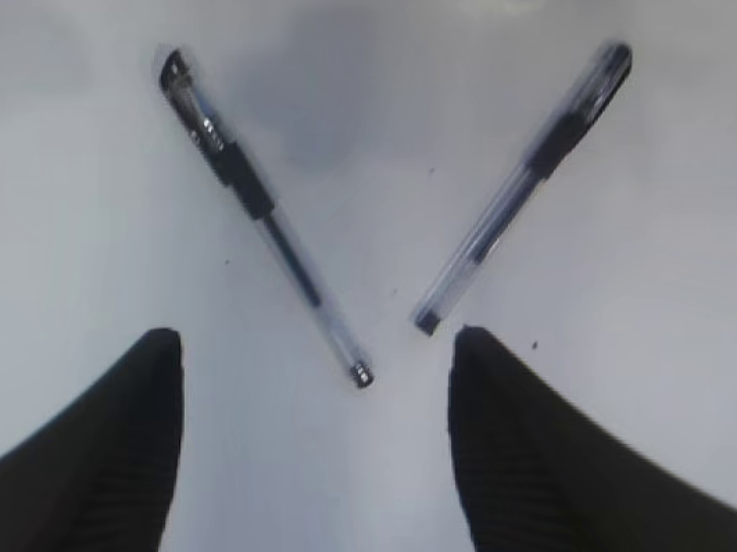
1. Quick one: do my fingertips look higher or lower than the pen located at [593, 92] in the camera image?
lower
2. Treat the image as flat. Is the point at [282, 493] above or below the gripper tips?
below
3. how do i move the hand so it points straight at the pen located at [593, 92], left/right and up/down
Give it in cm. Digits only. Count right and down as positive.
[12.2, -0.8]
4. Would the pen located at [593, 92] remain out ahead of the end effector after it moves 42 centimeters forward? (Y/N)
N
